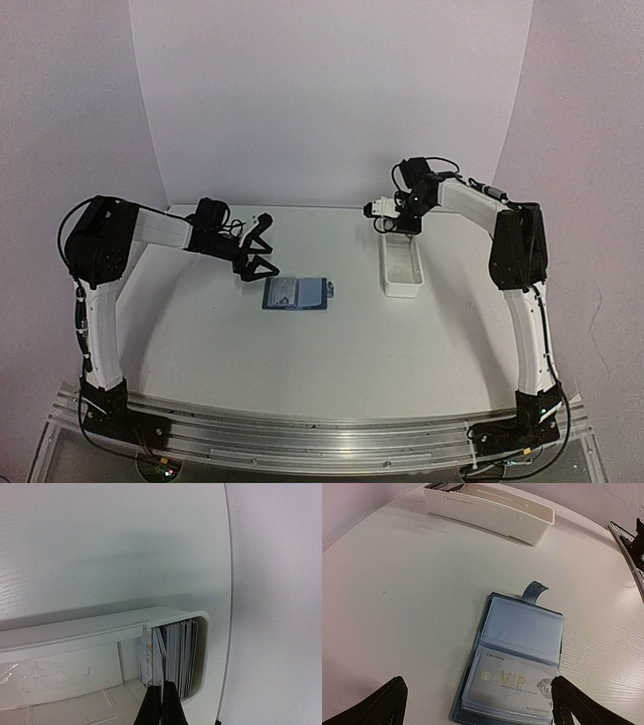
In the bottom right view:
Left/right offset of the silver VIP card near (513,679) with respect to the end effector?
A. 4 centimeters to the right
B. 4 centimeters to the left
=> A.
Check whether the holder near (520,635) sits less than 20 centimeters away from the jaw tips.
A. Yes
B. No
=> A.
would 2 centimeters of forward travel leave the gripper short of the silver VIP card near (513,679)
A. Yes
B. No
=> A.
